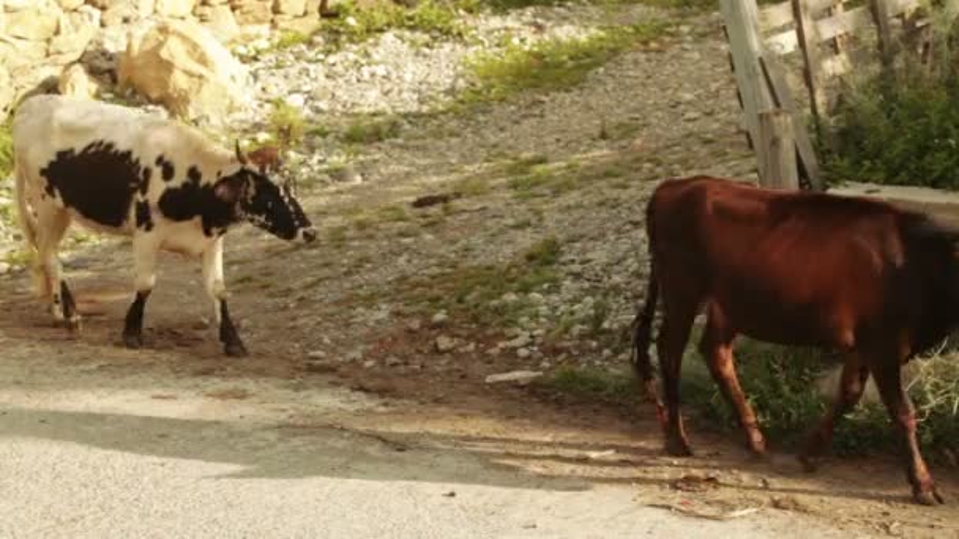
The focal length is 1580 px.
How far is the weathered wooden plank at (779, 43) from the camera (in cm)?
1078.1
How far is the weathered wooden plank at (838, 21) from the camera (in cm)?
1082.0
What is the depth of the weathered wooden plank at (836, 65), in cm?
1079.7
